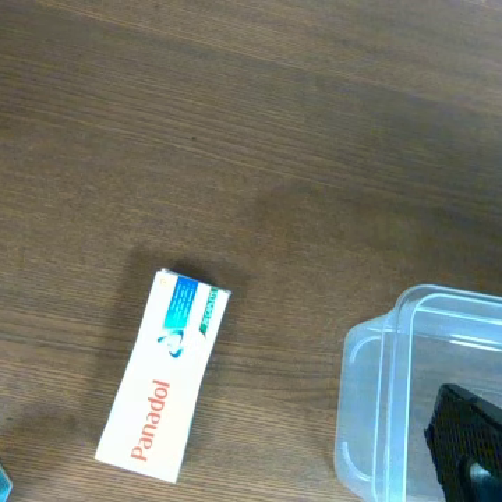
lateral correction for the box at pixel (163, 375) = left
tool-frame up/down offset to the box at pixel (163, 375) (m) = 0.120 down
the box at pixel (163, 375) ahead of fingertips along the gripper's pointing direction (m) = 0.147
